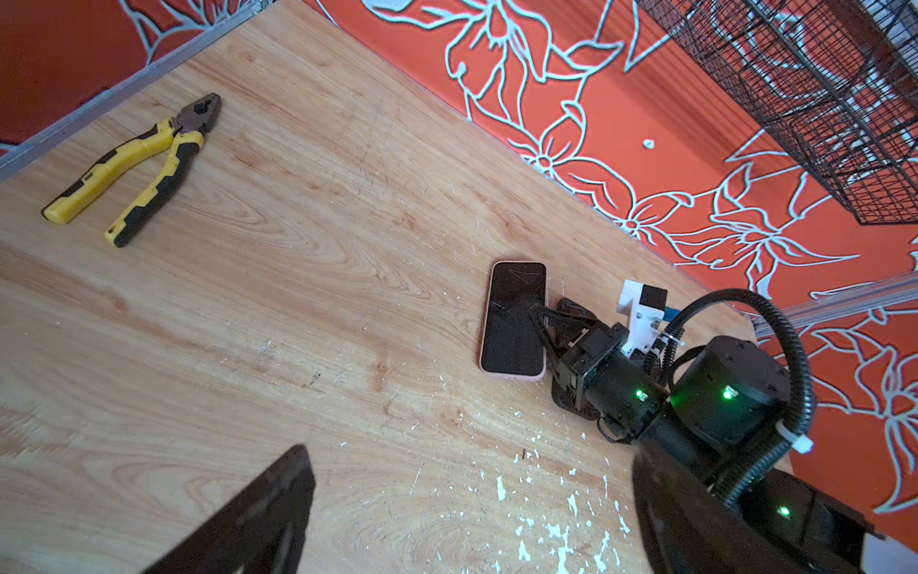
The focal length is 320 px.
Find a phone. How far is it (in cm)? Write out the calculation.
Position in the image: (511, 343)
Endpoints: (511, 377), (520, 261)
Size in the image = sqrt((520 - 511)**2 + (377 - 261)**2) = 116 px
True size ~ 15.1 cm
Distance from the camera = focal length * true size / size in the image = 320 * 15.1 / 116 = 41.7 cm
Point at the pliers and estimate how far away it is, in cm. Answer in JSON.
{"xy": [180, 132], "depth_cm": 30.6}
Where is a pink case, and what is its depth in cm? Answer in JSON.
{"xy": [498, 375], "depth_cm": 37.8}
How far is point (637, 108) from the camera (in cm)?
51.1
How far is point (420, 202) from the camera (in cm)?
43.6
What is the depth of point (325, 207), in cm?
36.7
